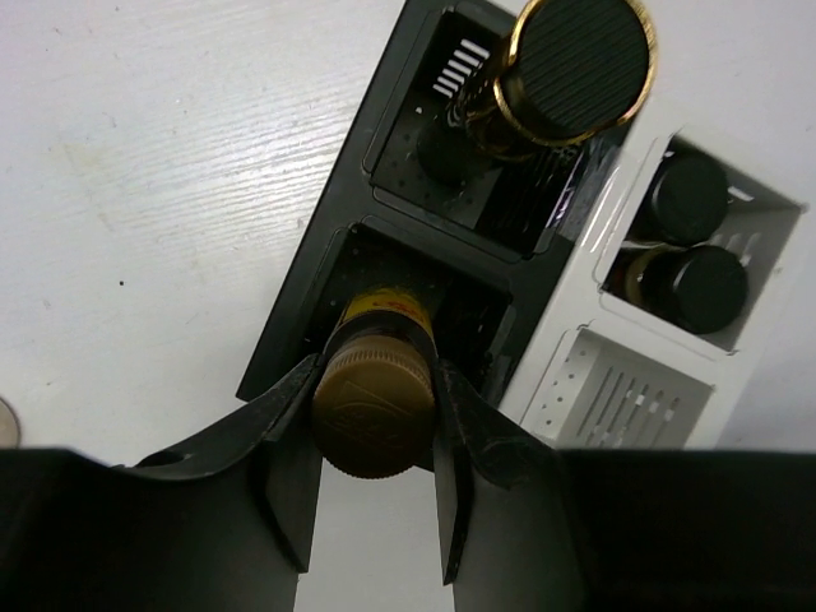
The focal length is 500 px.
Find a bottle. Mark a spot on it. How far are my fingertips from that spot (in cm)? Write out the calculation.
Where the fingertips would meet: pixel (380, 367), depth ≈ 14.9 cm
Bottle: pixel (695, 287), depth ≈ 22.3 cm
Ahead = object depth - fingertip depth = 22.3 - 14.9 = 7.4 cm
Right of the fingertips ≈ 13.9 cm
Down from the fingertips ≈ -2.7 cm
Distance = √(ahead² + right² + down²) = √(7.4² + 13.9² + (-2.7)²) = 16.0 cm
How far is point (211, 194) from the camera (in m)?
0.32
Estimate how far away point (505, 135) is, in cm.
17.0
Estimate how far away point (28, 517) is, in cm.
3.6
